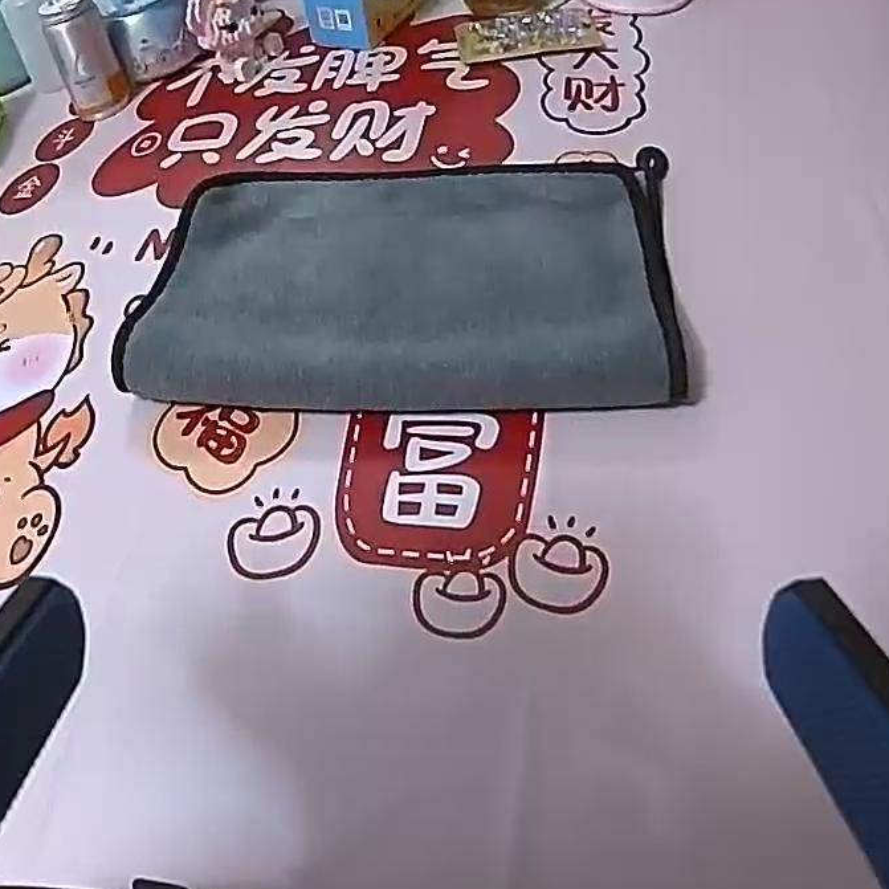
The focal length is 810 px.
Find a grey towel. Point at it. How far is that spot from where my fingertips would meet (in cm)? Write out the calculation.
Where the fingertips would meet: at (429, 570), depth ≈ 12.9 cm
Grey towel: at (504, 288), depth ≈ 43.5 cm
Forward = object depth − fingertip depth = 43.5 − 12.9 = 30.6 cm
Right of the fingertips ≈ 4.3 cm
Down from the fingertips ≈ -6.8 cm
Total distance = √(forward² + right² + down²) = √(30.6² + 4.3² + (-6.8)²) = 31.6 cm
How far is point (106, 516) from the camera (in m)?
0.387
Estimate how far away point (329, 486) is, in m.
0.381
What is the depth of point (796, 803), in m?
0.252
